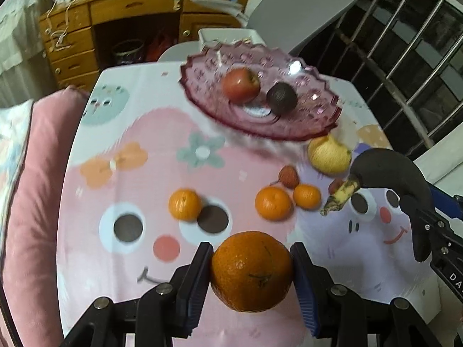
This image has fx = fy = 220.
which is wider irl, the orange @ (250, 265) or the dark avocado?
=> dark avocado
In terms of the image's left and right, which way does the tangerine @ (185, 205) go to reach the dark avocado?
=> right
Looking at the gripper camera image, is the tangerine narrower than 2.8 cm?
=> nope
